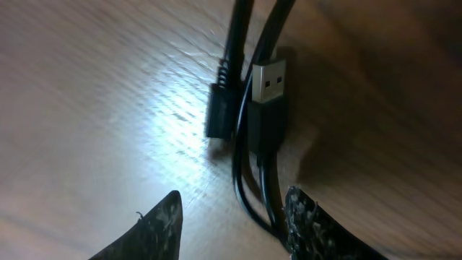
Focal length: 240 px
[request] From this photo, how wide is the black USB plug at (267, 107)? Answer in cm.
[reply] The black USB plug at (267, 107) has a width of 1.6cm.
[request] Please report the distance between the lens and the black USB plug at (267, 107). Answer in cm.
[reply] Looking through the camera, the black USB plug at (267, 107) is about 8.4cm away.
